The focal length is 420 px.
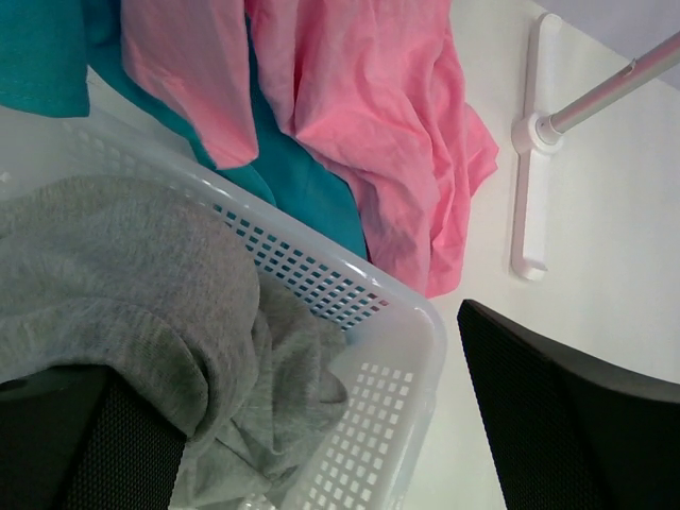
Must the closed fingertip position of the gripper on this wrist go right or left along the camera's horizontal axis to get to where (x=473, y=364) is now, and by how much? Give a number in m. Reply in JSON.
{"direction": "right", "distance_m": 0.046}

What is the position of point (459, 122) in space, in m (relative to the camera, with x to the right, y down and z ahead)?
(0.115, -0.133, 0.403)

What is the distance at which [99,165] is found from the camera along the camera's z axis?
28.5 cm

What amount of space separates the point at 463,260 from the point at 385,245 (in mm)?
121

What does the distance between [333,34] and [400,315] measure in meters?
0.202

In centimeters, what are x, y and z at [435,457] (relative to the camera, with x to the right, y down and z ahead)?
(8.8, 18.6, 38.6)

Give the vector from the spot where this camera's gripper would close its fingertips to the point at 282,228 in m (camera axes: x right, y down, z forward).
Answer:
(-0.037, -0.039, 0.122)

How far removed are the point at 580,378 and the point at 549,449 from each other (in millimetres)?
20

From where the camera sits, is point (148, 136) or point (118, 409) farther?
point (148, 136)

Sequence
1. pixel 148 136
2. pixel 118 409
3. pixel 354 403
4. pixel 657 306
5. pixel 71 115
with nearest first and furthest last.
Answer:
pixel 118 409
pixel 71 115
pixel 148 136
pixel 354 403
pixel 657 306

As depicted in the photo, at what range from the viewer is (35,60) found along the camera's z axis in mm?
162

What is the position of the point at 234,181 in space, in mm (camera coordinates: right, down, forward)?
(-83, -60, 319)

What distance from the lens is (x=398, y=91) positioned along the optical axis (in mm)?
376

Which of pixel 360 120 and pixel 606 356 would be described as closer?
pixel 360 120

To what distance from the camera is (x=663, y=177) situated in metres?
0.594

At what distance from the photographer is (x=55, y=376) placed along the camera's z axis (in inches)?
3.18

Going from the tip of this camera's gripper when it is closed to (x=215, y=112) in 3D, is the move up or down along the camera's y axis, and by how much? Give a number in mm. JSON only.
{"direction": "up", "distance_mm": 90}

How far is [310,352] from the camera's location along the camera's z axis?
0.278 m

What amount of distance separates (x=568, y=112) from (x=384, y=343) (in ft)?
1.114

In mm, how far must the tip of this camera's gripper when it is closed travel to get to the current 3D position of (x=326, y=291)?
164

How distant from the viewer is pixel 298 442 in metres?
0.280

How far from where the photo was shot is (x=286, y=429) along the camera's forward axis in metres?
0.271

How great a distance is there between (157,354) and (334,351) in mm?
240

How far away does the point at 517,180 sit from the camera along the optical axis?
1.618 ft

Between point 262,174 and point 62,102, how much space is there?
0.190 m

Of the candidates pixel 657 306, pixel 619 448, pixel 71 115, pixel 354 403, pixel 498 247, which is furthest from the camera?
pixel 657 306

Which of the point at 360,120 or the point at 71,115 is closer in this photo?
the point at 71,115
